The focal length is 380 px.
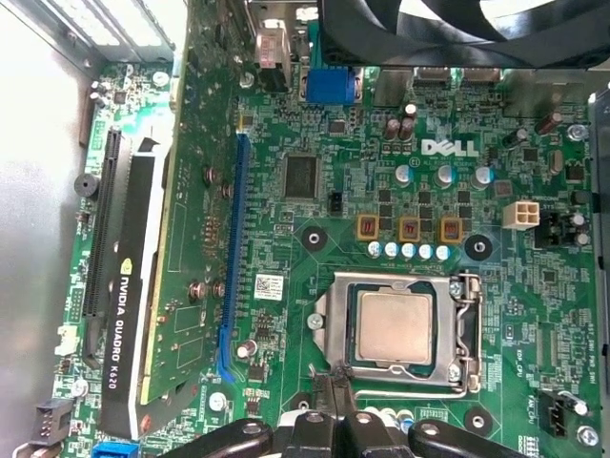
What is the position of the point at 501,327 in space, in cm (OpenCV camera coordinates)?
(8.7, 4.1, 16.5)

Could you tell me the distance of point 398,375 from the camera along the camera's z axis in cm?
16.1

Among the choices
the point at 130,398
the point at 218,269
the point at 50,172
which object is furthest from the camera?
the point at 50,172

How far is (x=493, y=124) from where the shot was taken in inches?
6.98

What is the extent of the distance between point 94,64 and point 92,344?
0.462ft

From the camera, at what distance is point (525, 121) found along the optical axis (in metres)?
0.176

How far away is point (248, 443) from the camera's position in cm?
9.5

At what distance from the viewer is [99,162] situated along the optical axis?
7.44 inches

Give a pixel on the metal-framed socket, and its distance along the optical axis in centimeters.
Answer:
(329, 325), 16.7 centimeters

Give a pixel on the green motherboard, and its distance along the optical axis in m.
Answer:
(315, 114), 0.185 m

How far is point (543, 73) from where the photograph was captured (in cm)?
14.5

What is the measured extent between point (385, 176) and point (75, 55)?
163 millimetres

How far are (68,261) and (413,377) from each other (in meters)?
0.171

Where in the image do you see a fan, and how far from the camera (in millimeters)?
[429, 19], 129 millimeters

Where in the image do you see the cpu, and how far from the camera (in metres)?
(399, 327), 0.163 metres

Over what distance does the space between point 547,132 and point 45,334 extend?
0.828 feet

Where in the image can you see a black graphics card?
(129,316)

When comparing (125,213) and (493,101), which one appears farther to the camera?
(493,101)

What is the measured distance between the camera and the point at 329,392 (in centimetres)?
14.3

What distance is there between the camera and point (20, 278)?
16.3 centimetres

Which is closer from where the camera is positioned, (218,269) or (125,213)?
(125,213)

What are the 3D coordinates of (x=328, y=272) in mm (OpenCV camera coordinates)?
(11, 18, 174)
